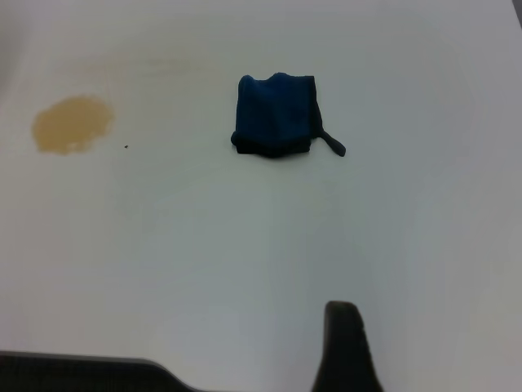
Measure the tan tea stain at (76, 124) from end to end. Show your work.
True size ~ 9.7 cm
Opposite edges: (32, 133), (113, 117)
Size in pixels = sqrt((113 - 32)**2 + (133 - 117)**2) = 83 px
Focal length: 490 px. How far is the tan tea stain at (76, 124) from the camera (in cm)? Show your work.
Depth = focal length * true size / size in pixels = 490 * 9.7 / 83 = 57.3 cm
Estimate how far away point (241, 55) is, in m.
0.681
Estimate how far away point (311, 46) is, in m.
0.690
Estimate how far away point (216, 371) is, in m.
0.455
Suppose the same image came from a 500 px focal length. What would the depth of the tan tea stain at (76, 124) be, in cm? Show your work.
Depth = focal length * true size / size in pixels = 500 * 9.7 / 83 = 58.4 cm
